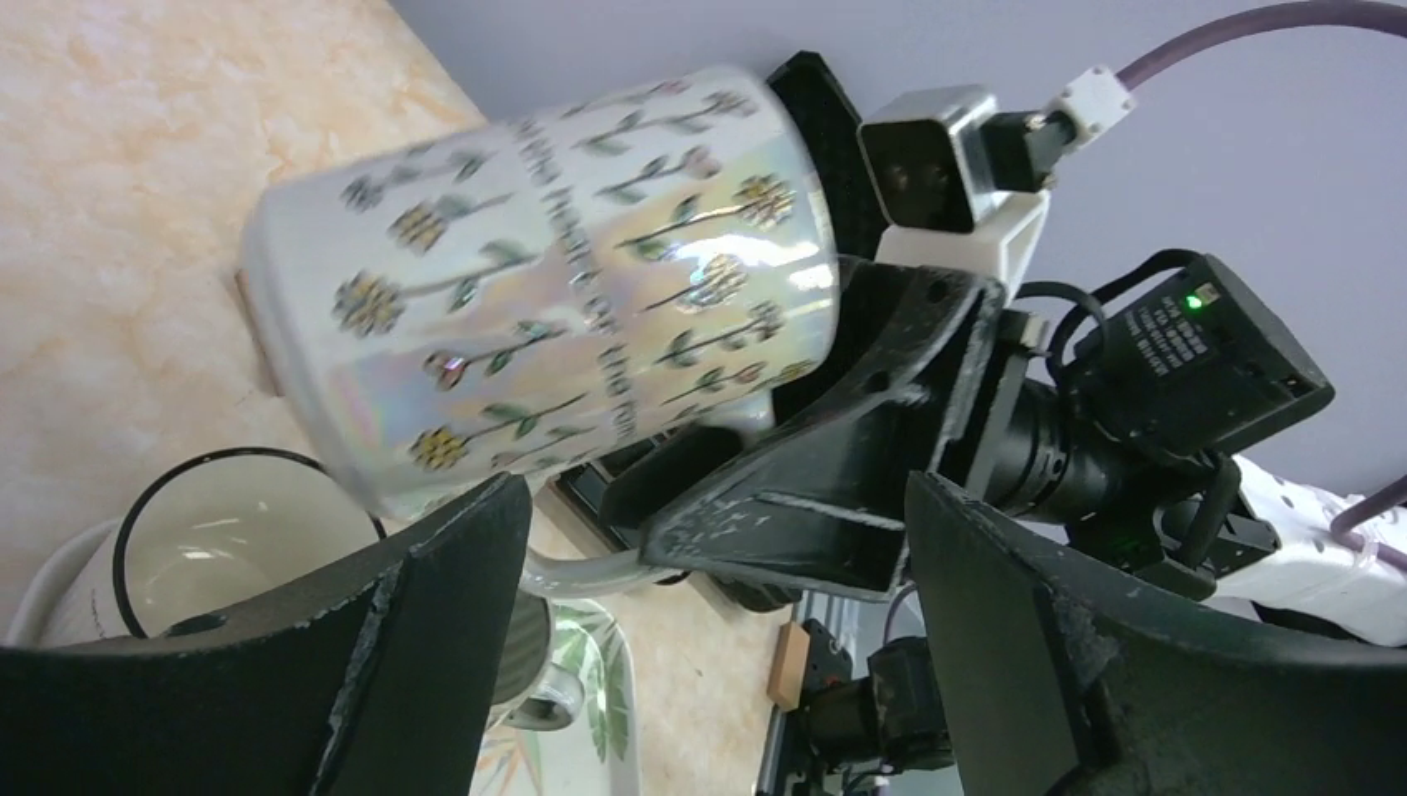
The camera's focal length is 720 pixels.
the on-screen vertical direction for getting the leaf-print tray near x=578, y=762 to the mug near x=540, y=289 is up
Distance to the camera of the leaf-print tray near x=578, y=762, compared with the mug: farther.
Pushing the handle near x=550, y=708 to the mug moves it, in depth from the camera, closer
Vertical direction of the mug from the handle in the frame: up
